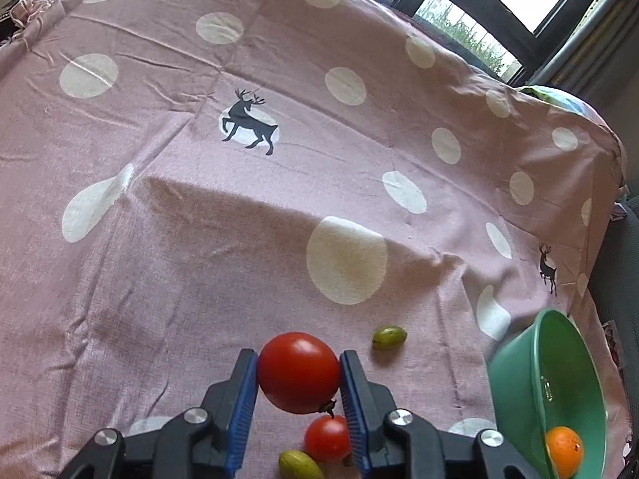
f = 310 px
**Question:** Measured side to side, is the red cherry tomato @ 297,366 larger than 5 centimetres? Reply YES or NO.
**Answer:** NO.

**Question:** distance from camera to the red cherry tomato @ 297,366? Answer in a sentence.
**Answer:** The distance from the camera to the red cherry tomato @ 297,366 comes out to 10.6 centimetres.

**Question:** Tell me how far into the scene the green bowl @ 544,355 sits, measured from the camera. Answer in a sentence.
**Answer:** In camera coordinates, the green bowl @ 544,355 has a depth of 25.9 centimetres.

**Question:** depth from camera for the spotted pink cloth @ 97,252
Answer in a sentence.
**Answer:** The spotted pink cloth @ 97,252 appears at a camera distance of 13.8 centimetres.

